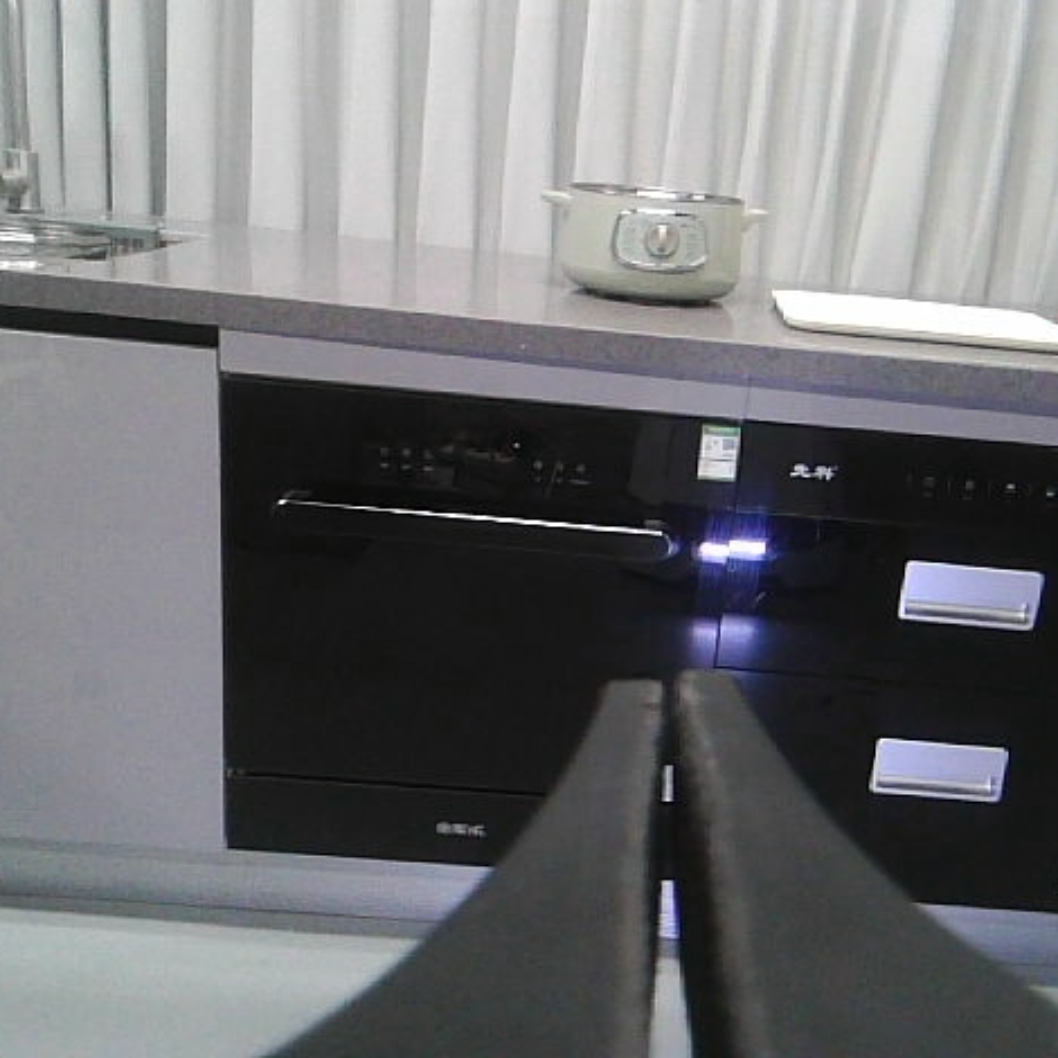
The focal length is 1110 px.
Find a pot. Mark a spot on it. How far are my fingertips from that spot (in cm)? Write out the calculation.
Where the fingertips would meet: at (660, 747), depth: about 12.0 cm
Pot: at (629, 241), depth: about 138.2 cm
Ahead = object depth - fingertip depth = 138.2 - 12.0 = 126.2 cm
Right of the fingertips: about -3.7 cm
Down from the fingertips: about -31.3 cm
Total distance = sqrt(ahead^2 + right^2 + down^2) = sqrt(126.2^2 + (-3.7)^2 + (-31.3)^2) = 130.1 cm
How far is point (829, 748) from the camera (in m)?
1.390
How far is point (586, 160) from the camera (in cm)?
178.4
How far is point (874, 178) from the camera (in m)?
1.793
